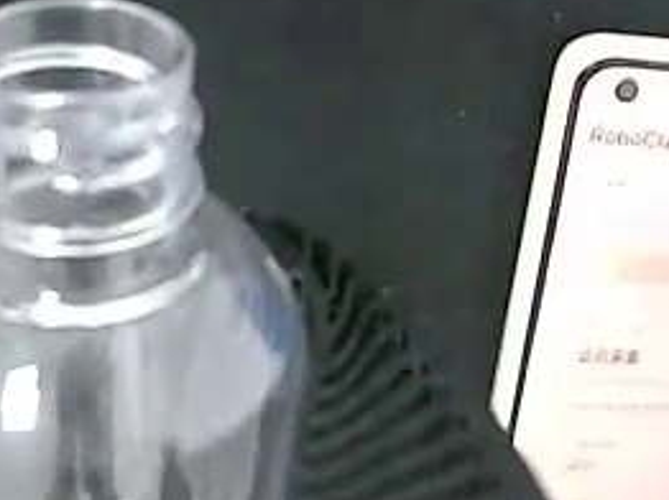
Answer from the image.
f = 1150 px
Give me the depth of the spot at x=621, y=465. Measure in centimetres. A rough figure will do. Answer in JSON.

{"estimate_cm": 27}

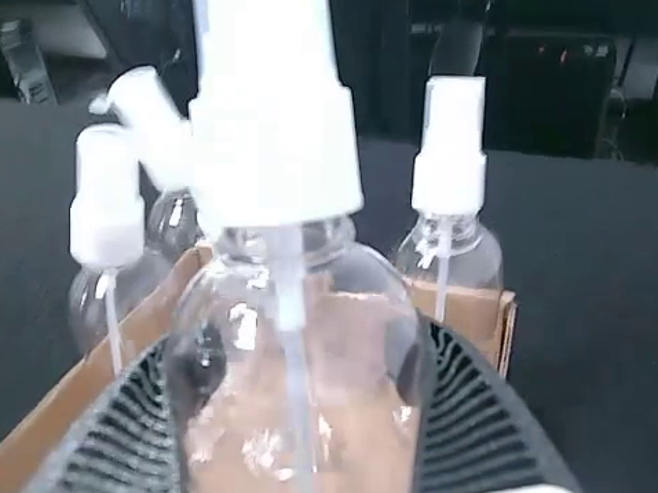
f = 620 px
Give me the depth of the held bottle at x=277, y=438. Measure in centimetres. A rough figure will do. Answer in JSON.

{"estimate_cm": 10}

